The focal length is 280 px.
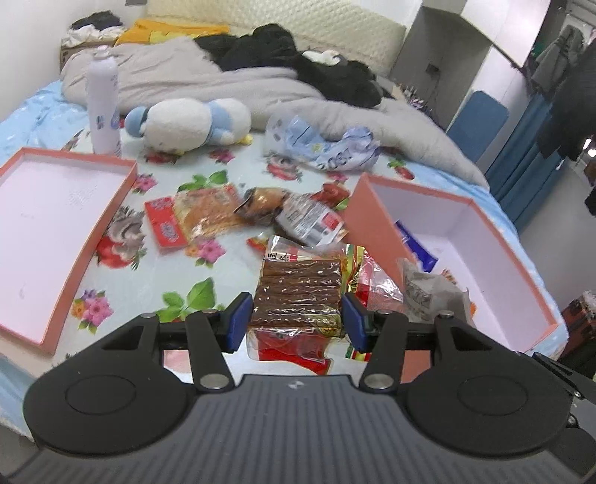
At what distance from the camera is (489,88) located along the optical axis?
1454 millimetres

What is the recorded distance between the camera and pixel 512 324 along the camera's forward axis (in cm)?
39.3

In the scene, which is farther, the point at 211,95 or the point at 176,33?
the point at 176,33

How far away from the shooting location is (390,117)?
83.5 cm

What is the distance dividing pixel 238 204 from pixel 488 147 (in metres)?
1.69

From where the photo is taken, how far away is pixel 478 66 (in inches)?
53.66

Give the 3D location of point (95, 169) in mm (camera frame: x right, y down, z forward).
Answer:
(-371, -117, 403)

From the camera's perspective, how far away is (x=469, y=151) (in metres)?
1.54

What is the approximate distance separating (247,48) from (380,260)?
0.90 metres

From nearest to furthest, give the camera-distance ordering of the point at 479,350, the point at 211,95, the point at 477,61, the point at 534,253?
the point at 479,350, the point at 211,95, the point at 477,61, the point at 534,253

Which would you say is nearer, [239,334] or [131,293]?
[239,334]

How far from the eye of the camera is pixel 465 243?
21.31 inches

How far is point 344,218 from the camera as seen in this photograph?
0.47 meters

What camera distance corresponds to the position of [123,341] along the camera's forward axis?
74 mm

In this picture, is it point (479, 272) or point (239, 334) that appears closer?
point (239, 334)

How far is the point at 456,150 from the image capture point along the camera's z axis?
0.92 metres

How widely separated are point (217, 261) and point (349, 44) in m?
1.88

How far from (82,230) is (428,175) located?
895 mm

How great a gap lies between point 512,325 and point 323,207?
0.43 metres

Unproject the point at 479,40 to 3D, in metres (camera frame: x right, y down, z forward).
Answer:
(1.281, -1.363, 1.276)

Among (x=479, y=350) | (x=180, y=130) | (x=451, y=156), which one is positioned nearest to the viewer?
(x=479, y=350)

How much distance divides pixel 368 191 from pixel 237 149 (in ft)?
1.05

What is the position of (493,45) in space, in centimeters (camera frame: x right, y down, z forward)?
(132.8, -128.0, 120.4)
